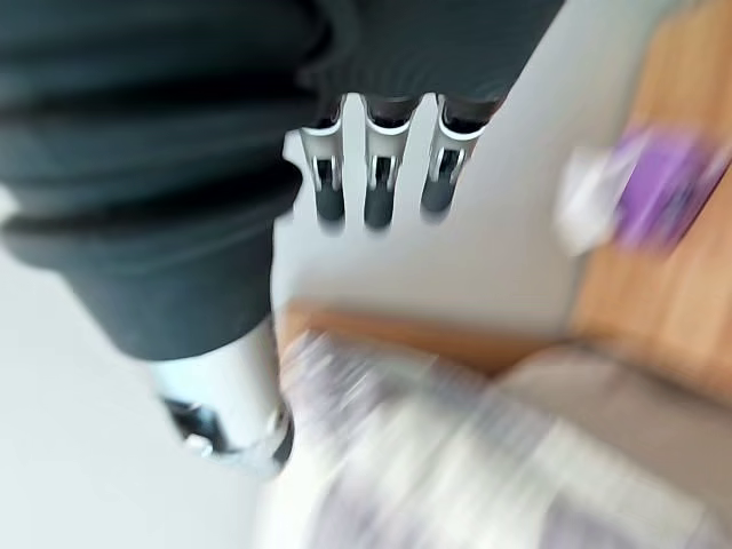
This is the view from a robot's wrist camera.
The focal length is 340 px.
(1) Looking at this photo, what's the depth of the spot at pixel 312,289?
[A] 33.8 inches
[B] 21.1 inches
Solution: B
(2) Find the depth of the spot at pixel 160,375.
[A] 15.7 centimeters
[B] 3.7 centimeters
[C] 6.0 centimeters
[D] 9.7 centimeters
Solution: D
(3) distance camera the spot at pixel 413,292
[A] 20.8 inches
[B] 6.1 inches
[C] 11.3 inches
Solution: A
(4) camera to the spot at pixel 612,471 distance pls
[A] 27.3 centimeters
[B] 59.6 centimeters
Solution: A
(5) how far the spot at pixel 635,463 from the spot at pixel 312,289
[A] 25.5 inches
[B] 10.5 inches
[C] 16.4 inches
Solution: C
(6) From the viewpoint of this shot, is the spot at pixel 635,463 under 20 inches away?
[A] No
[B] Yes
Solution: B
